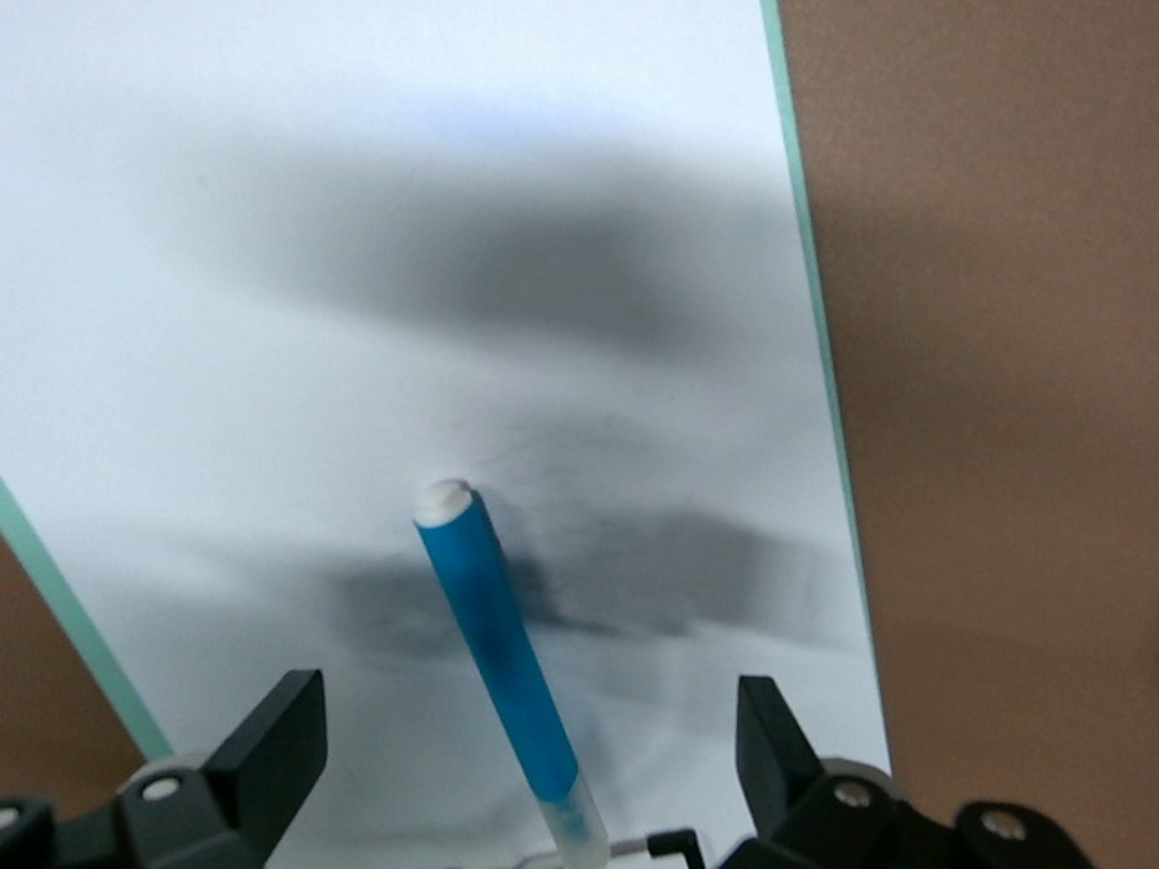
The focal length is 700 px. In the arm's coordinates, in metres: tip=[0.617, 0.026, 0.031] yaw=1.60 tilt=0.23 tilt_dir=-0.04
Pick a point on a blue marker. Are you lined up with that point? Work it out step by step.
Blue marker: pixel (500, 661)
Spot straight below the gripper: (545, 615)
Error right in the picture ≈ -0.011 m
Error up in the picture ≈ -0.008 m
Picture right, in the arm's axes = (cos(yaw), sin(yaw)) = (cos(1.60), sin(1.60)) = (-0.029, 1.000)
Picture up, in the arm's axes = (-sin(yaw), cos(yaw)) = (-1.000, -0.029)
Move = error right × picture right + error up × picture up = -0.011 × (-0.029, 1.000) + (-0.008) × (-1.000, -0.029) = (0.008, -0.011) m
New position = tip + move = (0.617, 0.026) + (0.008, -0.011) = (0.625, 0.015) m
Distance to move = √(0.008² + (-0.011)²) = 0.014 m
Lined up (within 0.02 m)? 0.014 < 0.02, so yes
